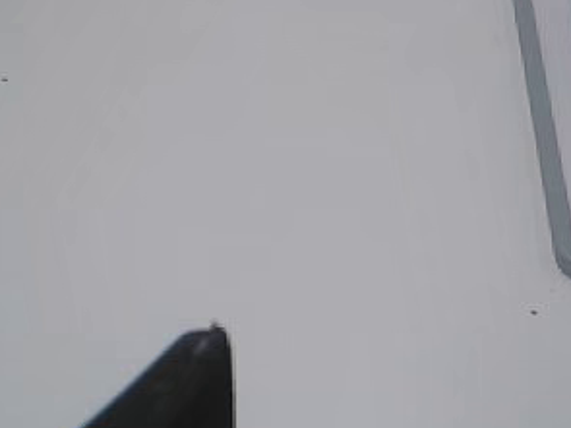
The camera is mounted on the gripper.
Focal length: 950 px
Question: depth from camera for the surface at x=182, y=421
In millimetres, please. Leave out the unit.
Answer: 99

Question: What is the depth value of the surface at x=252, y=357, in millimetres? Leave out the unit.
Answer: 379

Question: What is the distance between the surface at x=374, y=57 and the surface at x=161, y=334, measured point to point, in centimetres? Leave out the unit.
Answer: 17.3

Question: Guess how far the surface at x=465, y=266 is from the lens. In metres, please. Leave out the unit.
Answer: 0.390

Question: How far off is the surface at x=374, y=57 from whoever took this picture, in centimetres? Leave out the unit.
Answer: 46.7

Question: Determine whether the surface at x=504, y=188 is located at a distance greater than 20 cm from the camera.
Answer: yes

